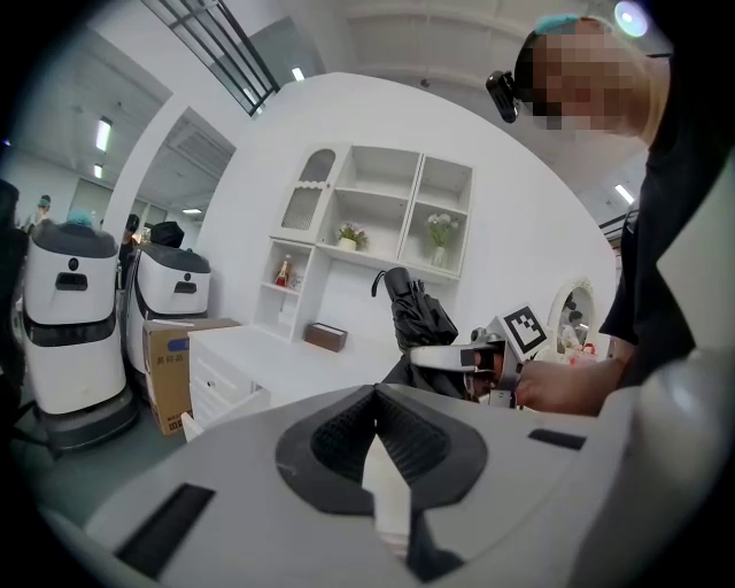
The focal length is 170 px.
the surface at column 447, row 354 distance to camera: 181 millimeters
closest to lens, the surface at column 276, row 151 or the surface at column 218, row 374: The surface at column 218, row 374
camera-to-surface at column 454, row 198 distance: 955 millimeters
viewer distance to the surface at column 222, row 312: 1210 millimeters
